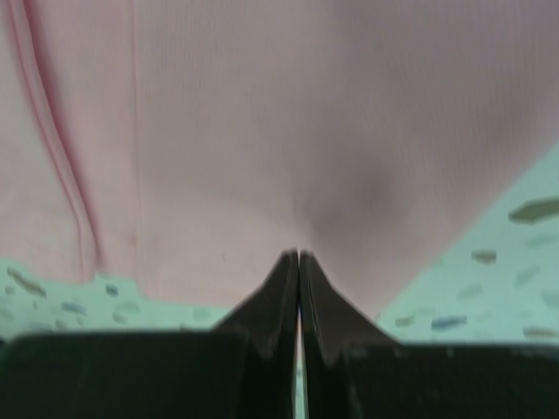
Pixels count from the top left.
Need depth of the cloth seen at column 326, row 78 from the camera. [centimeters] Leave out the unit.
11.2

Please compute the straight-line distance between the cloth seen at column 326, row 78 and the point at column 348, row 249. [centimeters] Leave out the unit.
7.7

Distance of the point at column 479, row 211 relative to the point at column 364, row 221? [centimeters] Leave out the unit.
4.1

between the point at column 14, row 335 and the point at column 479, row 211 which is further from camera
point at column 14, row 335

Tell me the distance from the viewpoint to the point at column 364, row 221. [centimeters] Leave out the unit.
15.4

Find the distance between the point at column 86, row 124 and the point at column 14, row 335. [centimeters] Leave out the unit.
27.1

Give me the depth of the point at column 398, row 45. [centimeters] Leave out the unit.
10.2

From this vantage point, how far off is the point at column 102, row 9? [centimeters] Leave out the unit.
10.8

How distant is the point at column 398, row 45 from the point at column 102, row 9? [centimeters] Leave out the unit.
7.6

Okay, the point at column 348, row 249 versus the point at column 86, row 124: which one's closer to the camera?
point at column 86, row 124

